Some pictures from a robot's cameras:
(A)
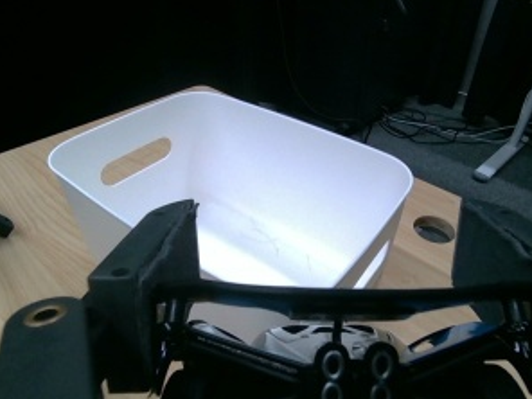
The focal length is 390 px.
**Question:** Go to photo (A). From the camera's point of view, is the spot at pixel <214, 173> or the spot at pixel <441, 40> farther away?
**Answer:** spot at pixel <441, 40>

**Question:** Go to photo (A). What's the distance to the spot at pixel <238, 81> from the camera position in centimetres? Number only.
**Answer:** 166.0

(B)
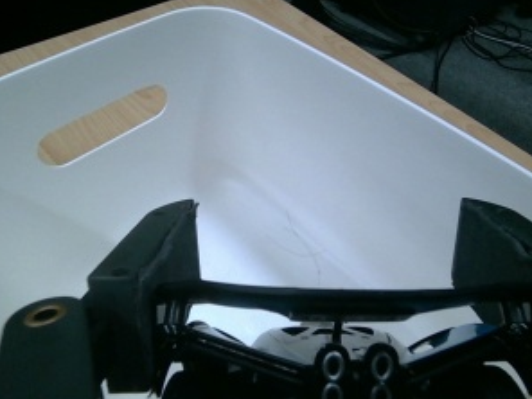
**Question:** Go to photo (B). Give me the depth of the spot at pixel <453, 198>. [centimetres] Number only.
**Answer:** 18.4

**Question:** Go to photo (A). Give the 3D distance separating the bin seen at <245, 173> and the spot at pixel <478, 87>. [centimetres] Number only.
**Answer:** 209.0

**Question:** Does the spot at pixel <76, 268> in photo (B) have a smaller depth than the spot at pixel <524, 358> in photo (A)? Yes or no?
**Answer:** No

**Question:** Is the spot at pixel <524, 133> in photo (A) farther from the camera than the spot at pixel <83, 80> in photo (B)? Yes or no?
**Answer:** Yes

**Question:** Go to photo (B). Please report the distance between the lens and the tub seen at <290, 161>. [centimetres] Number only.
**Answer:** 27.4

